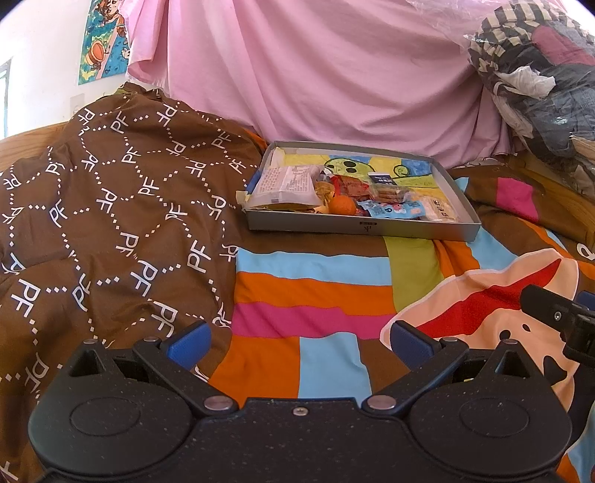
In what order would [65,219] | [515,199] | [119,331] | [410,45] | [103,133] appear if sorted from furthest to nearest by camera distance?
[410,45], [515,199], [103,133], [65,219], [119,331]

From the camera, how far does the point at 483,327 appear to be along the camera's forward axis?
26.5 cm

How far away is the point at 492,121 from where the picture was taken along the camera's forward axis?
52.9 cm

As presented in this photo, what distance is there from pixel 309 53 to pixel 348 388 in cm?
61.4

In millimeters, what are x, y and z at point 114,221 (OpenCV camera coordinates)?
(-225, -42, 280)

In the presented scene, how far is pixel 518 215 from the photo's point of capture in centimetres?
37.7

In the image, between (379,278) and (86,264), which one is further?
(379,278)

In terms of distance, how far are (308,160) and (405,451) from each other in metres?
0.55

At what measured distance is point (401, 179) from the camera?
50.7 cm

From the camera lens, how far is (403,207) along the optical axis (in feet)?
1.24

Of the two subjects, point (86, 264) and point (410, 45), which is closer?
point (86, 264)

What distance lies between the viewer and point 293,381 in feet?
0.74

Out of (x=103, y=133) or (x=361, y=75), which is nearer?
(x=103, y=133)

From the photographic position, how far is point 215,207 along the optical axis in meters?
0.35

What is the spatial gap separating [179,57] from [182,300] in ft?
1.75

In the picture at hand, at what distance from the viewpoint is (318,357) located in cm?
24.7

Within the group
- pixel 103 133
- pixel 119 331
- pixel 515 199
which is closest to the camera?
pixel 119 331

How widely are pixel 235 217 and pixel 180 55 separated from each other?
0.42 meters

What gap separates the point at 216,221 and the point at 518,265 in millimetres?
427

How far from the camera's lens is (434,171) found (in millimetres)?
522

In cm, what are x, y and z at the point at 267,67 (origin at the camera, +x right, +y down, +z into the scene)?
(-7.2, -40.4, 49.4)

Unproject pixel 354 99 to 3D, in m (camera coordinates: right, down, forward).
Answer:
(0.117, -0.343, 0.529)

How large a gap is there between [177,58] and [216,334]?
572 millimetres
